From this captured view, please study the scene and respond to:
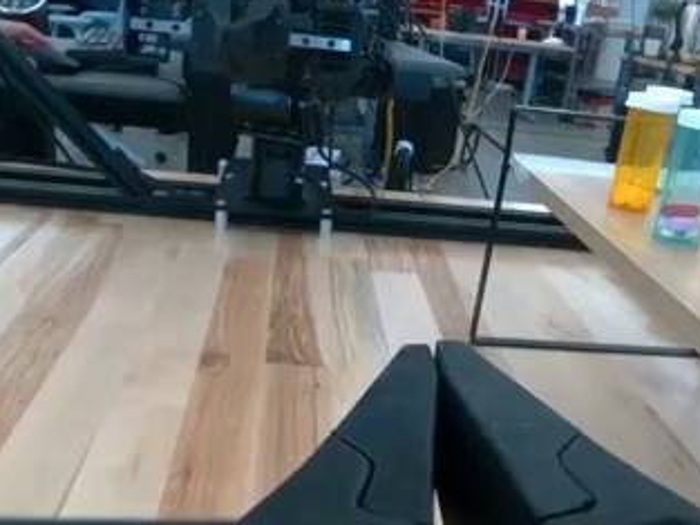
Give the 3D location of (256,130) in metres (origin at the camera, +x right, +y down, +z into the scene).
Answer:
(-0.094, -0.134, 0.737)

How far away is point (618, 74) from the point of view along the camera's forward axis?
4377 millimetres

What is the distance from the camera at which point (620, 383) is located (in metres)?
0.519

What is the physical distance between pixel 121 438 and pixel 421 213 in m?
0.497

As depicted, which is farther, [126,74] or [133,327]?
[126,74]

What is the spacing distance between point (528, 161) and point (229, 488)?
0.916 ft

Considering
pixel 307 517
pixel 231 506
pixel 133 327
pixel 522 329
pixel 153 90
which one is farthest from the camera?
pixel 153 90

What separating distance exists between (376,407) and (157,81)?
3.752ft

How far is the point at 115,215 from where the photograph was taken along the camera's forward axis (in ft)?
2.445

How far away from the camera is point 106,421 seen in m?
0.414

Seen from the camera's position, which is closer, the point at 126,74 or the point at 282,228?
the point at 282,228

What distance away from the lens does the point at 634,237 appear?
348 mm

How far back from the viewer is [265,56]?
537mm

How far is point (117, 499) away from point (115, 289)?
252mm

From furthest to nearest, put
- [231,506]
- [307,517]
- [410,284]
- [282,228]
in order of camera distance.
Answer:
1. [282,228]
2. [410,284]
3. [231,506]
4. [307,517]

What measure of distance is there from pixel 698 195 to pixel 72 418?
13.77 inches

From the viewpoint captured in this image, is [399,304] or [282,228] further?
[282,228]

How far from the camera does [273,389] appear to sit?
1.518 ft

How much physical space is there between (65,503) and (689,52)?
485.8 cm

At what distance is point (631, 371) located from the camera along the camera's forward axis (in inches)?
21.10

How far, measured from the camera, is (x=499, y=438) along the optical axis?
0.073 m

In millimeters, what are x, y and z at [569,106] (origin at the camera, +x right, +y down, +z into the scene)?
(1318, -940, 4317)

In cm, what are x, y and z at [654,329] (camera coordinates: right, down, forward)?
(25.8, 5.7, 61.0)
